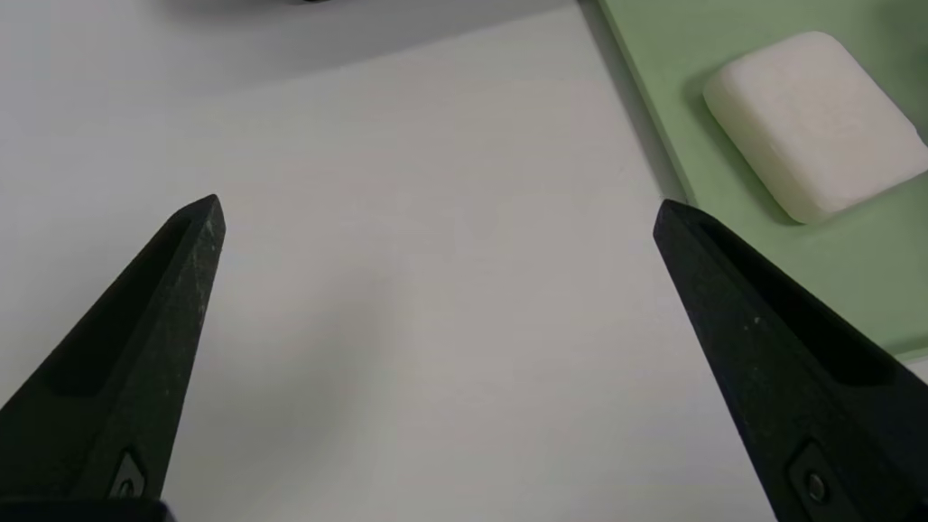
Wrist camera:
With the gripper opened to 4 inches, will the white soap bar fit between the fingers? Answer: Yes
